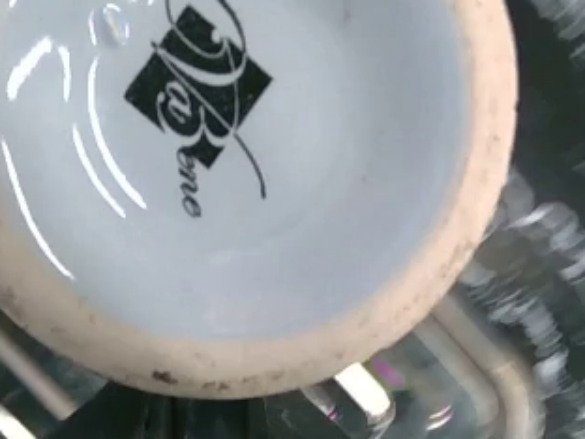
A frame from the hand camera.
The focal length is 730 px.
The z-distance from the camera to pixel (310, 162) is three inches.
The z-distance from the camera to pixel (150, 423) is four inches.
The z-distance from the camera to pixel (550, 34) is seventeen inches.
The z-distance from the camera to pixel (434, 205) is three inches.
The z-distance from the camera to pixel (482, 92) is three inches.
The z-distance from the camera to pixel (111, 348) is three inches.
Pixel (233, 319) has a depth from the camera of three inches.
